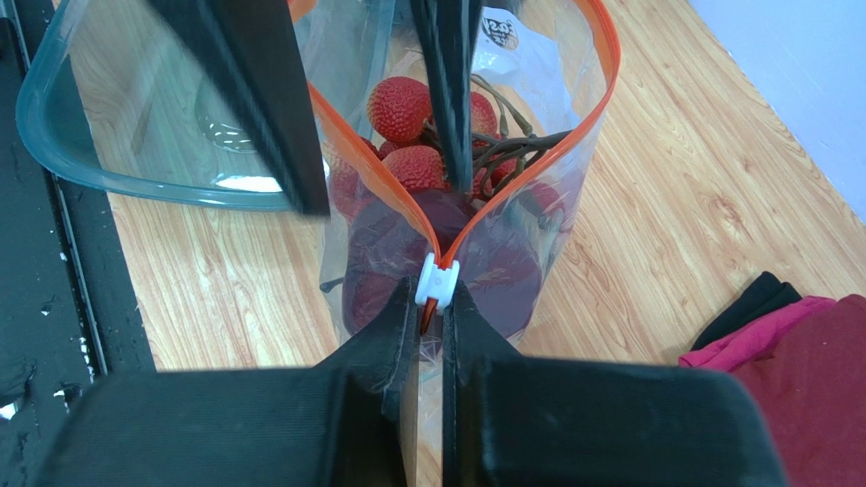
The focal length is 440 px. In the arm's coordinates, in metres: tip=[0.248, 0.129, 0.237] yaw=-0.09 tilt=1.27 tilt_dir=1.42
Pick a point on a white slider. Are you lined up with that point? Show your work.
White slider: at (437, 281)
Going straight down, the gripper lands at: (425, 292)
Error right in the picture ≈ -0.003 m
Error up in the picture ≈ -0.007 m (as if seen from straight overhead; perspective puts the point's pixel above the landing spot)
Picture right, in the arm's axes = (cos(yaw), sin(yaw)) = (cos(-0.09), sin(-0.09)) = (0.996, -0.090)
Picture up, in the arm's axes = (-sin(yaw), cos(yaw)) = (0.090, 0.996)
Move = error right × picture right + error up × picture up = -0.003 × (0.996, -0.090) + (-0.007) × (0.090, 0.996) = (-0.004, -0.007) m
Goal = tip + move = (0.248, 0.129) + (-0.004, -0.007) = (0.244, 0.122) m
Distance to move = √((-0.004)² + (-0.007)²) = 0.008 m
Lined up (within 0.02 m)? 0.008 < 0.02, so yes
